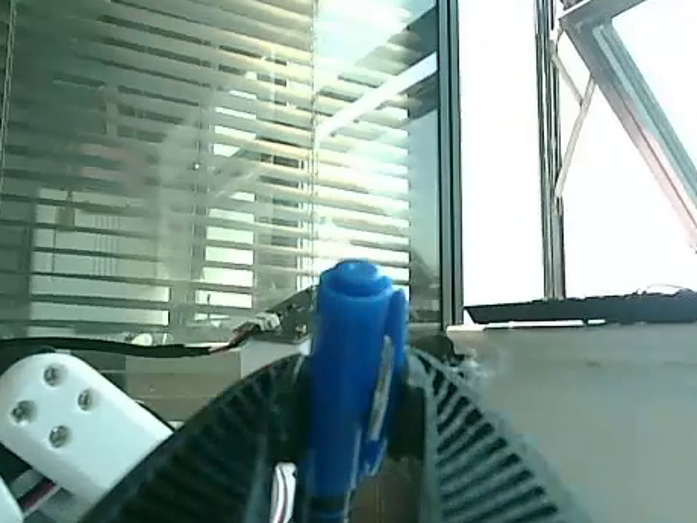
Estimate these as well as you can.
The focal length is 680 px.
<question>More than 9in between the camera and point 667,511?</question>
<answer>Yes.</answer>
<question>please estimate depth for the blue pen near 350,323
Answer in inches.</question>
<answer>I'd estimate 4.5in.</answer>
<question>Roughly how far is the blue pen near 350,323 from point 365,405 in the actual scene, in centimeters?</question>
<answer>Approximately 1.6cm.</answer>
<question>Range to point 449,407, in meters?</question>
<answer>The depth is 0.111m.</answer>
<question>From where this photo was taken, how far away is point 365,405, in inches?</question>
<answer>About 4.8in from the camera.</answer>
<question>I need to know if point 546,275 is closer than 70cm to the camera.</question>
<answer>No.</answer>
